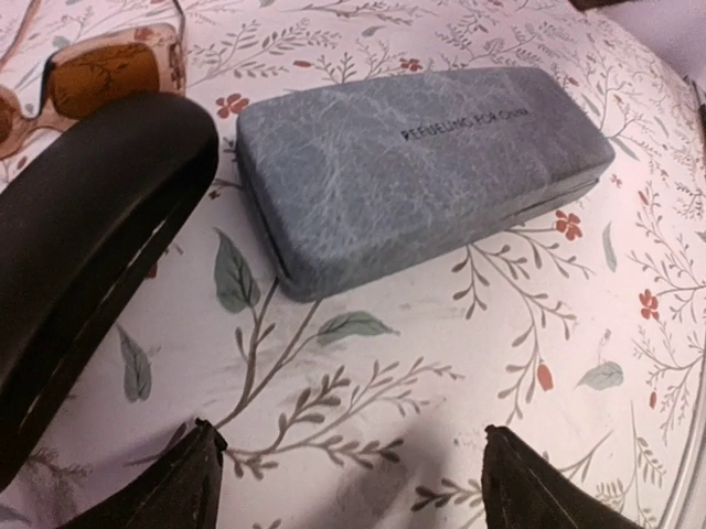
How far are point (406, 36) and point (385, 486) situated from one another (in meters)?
0.237

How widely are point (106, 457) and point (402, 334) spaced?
0.105 meters

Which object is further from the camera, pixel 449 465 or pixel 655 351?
pixel 655 351

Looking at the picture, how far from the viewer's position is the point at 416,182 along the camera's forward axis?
0.108 m

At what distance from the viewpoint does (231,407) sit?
10.4 cm

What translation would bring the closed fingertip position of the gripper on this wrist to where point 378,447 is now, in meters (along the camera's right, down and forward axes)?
(0.009, 0.006, 0.012)

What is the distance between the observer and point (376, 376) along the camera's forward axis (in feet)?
0.380

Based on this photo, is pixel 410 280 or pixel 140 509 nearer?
pixel 140 509

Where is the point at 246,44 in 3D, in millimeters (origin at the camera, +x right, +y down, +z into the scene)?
(-57, -119, 180)

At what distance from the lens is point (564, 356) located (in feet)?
0.424

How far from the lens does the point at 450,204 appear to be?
106 millimetres

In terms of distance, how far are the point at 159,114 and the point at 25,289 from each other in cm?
7.1

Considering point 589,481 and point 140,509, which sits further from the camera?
point 589,481

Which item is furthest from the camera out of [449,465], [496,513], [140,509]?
[449,465]

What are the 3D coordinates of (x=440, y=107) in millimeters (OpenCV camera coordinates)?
(33, -55, 127)

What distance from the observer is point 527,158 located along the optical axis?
0.123 meters

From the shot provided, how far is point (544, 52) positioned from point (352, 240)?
26.9 centimetres

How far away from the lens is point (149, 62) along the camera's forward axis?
0.124m

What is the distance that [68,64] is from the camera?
10.7cm

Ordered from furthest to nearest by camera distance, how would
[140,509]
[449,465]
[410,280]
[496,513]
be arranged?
[410,280], [449,465], [496,513], [140,509]

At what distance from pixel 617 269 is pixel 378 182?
13.7 centimetres

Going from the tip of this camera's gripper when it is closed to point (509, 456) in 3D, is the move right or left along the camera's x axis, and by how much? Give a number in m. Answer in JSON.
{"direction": "right", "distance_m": 0.039}

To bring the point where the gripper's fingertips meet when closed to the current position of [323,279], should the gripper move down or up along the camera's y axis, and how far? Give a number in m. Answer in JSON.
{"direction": "up", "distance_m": 0.046}

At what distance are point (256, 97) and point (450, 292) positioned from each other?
0.400 ft

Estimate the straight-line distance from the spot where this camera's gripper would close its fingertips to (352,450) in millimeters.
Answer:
12

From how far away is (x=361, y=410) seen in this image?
110 mm

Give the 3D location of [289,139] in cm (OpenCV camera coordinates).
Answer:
(-1.8, -3.6, 10.8)
